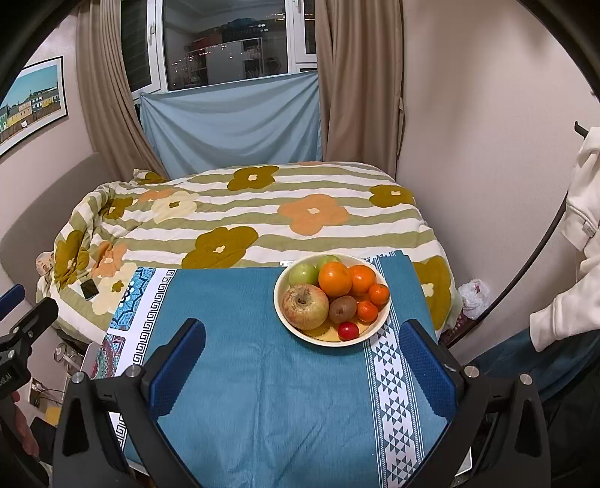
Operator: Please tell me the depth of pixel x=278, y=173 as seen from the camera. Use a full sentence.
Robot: From where the picture was taken, pixel x=278, y=173 is about 118.8 centimetres away.
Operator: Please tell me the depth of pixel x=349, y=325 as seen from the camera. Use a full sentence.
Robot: From where the picture was taken, pixel x=349, y=325 is about 33.7 centimetres away.
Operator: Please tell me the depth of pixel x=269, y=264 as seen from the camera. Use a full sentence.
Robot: From where the picture was taken, pixel x=269, y=264 is about 74.2 centimetres away.
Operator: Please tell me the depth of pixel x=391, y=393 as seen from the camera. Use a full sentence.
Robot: From where the picture was taken, pixel x=391, y=393 is about 27.9 centimetres away.
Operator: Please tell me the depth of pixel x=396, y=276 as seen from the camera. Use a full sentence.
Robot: From where the picture was taken, pixel x=396, y=276 is about 43.7 centimetres away.
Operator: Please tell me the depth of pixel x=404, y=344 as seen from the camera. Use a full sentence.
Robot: From where the picture was taken, pixel x=404, y=344 is about 10.1 centimetres away.
